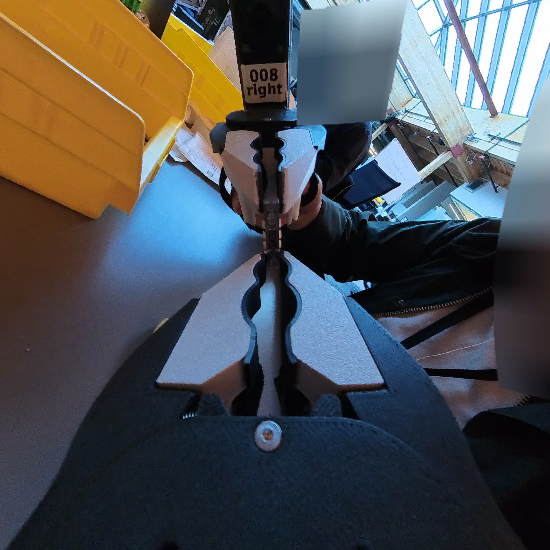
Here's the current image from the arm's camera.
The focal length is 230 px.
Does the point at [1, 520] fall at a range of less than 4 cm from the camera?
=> nope
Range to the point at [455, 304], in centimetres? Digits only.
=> 32.2
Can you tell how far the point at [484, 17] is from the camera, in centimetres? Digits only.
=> 444.6
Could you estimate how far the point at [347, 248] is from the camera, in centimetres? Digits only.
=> 45.0
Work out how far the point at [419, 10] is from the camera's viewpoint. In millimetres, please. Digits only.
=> 4765
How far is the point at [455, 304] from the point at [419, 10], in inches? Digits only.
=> 298.7
